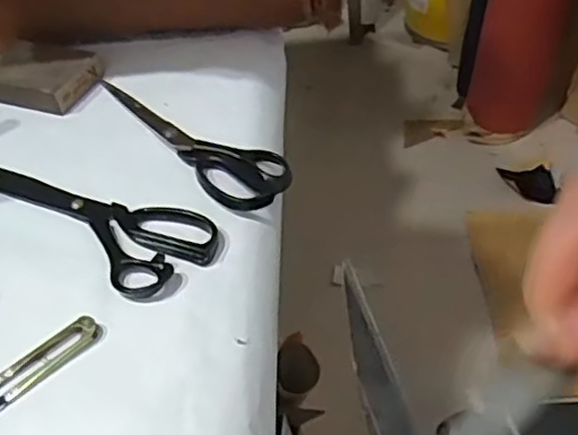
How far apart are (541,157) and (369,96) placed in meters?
0.486

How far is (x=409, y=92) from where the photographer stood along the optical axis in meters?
1.798

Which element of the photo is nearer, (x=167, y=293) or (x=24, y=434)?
(x=24, y=434)

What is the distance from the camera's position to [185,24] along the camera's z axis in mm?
655

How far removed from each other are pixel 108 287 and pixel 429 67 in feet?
5.165

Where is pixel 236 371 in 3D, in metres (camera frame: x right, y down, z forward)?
(-0.032, 0.094, 0.398)

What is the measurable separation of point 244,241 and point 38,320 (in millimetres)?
151

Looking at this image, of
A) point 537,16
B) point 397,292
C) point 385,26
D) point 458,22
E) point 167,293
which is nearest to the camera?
point 167,293

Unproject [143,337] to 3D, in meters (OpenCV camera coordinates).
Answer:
(-0.092, 0.076, 0.414)

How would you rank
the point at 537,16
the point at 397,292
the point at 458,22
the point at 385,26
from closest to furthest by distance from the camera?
the point at 397,292
the point at 537,16
the point at 458,22
the point at 385,26

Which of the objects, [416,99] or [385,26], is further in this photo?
[385,26]

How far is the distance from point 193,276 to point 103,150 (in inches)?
6.47

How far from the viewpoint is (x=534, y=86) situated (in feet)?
5.601

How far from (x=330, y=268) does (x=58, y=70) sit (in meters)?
0.848

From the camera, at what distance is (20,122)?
1.962 feet

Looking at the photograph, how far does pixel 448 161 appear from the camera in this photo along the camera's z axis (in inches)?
61.47

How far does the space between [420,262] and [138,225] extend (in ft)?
3.137

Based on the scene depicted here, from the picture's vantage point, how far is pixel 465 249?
4.545ft

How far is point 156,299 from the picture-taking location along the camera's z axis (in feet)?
1.435

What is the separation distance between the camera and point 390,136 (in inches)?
65.74

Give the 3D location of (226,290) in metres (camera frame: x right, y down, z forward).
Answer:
(-0.043, 0.050, 0.445)

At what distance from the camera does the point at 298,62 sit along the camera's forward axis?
184.7cm

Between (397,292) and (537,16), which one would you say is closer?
(397,292)
